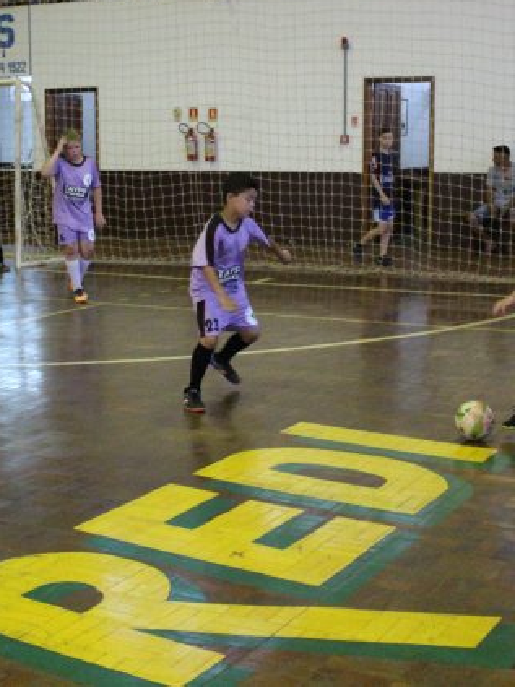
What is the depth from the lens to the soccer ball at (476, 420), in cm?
638.7
